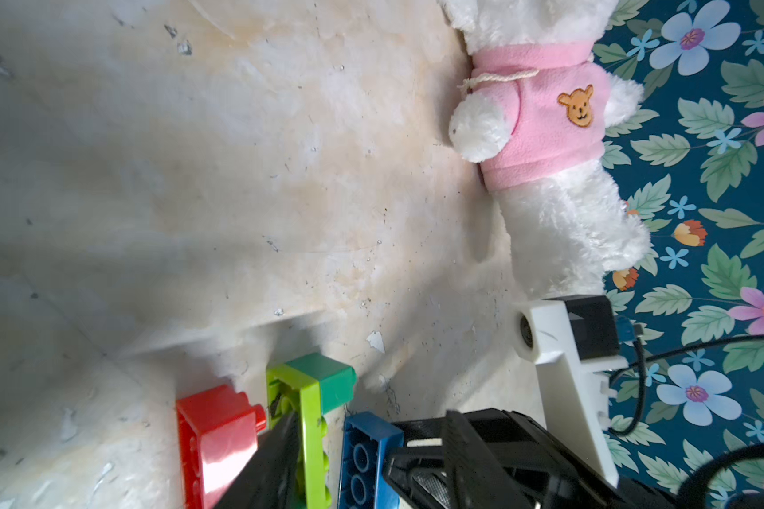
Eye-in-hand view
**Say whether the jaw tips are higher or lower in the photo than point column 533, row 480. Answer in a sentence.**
The jaw tips are higher in the photo.

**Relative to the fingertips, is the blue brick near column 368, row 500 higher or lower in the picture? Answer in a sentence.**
The blue brick near column 368, row 500 is lower in the picture.

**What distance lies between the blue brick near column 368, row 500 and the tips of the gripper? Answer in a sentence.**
The gap from the gripper tips to the blue brick near column 368, row 500 is around 0.102 m.

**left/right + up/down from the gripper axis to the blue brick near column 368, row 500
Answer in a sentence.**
It's 0.004 m left and 0.099 m down in the gripper's frame.

